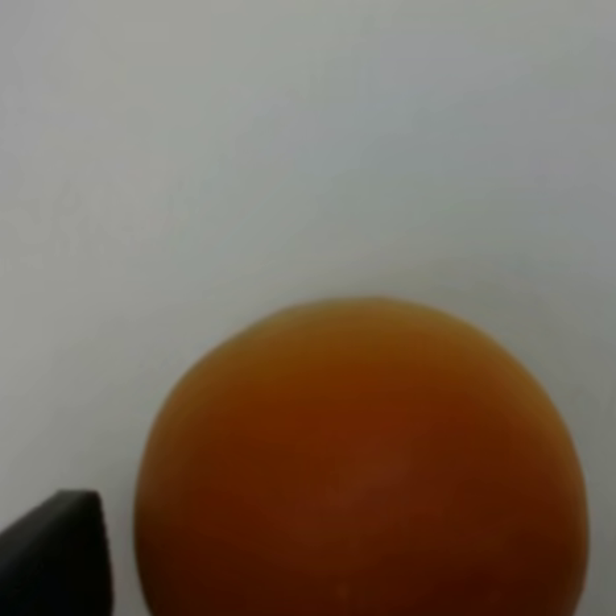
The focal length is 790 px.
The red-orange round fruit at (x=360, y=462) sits 0.018 m from the gripper's fingertips.
